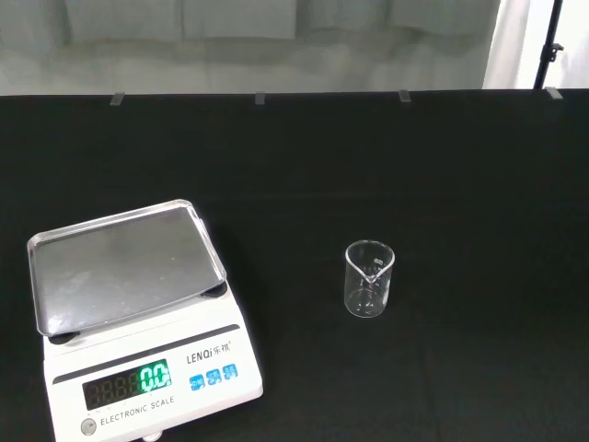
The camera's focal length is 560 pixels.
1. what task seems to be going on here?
probably weighing a glass container
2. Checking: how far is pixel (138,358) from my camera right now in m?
0.537 m or so.
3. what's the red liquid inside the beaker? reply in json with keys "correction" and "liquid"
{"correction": "there's no red liquid, the beaker looks empty", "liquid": null}
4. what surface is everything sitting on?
a table with a black cloth
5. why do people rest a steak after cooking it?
resting helps the meat hold on to its juices when it's cut.
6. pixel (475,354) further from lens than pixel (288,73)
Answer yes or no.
No
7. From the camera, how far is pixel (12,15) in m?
Around 1.067 m.
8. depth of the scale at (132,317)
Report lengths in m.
Maybe 0.551 m.
